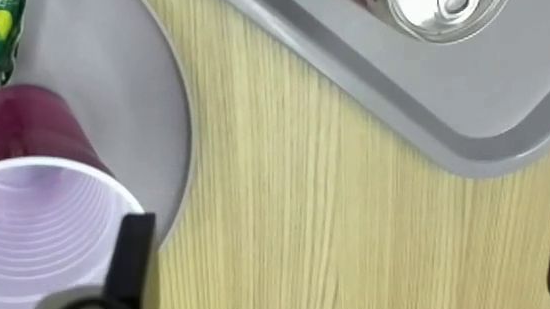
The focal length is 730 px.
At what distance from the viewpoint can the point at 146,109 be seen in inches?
14.91

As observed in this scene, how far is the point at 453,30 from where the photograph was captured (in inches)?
11.56

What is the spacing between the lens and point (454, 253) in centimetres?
49.0

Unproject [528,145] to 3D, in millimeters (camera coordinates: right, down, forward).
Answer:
(151, -5, 456)

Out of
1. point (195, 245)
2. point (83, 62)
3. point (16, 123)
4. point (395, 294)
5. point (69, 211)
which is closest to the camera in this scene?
point (16, 123)

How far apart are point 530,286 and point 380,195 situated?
0.487ft

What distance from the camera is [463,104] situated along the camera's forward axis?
439mm

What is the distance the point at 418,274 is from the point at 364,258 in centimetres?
4.4

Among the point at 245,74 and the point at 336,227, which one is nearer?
the point at 245,74

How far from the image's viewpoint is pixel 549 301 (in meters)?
0.54

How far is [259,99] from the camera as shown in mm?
401

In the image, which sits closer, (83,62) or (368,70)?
(83,62)

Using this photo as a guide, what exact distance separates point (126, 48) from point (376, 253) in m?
0.21

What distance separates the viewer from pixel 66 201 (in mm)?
389

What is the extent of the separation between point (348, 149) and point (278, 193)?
0.158 feet

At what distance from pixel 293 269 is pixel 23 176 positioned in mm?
176

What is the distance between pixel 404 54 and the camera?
412 millimetres

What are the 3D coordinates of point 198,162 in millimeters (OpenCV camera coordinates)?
(-43, 5, 408)

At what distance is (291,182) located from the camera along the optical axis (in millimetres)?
430

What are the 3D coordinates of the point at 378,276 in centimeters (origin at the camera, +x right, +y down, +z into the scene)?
(6.6, 7.9, 48.1)

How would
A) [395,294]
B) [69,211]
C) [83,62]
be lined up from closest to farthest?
[83,62], [69,211], [395,294]

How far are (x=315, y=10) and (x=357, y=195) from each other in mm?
121

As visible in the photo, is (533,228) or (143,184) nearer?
(143,184)
